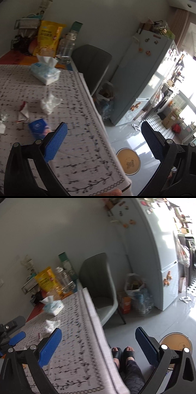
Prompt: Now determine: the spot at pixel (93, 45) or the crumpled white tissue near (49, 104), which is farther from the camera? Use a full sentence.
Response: Of the spot at pixel (93, 45) and the crumpled white tissue near (49, 104), the more distant from the viewpoint is the spot at pixel (93, 45).

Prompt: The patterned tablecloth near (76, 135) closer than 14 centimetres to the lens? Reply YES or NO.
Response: NO

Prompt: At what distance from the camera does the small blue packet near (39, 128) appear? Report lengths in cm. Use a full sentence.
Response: Along the camera's viewing axis, the small blue packet near (39, 128) is 19.9 centimetres out.

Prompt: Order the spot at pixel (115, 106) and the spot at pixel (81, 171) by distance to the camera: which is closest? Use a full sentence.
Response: Comparing how far the spot at pixel (115, 106) and the spot at pixel (81, 171) are from the camera, the nearer is the spot at pixel (81, 171).

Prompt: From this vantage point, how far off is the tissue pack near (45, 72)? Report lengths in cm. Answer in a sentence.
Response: The distance from the camera to the tissue pack near (45, 72) comes out to 34.9 centimetres.

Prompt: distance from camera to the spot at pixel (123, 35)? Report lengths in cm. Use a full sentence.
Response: The range from the camera to the spot at pixel (123, 35) is 95.9 centimetres.

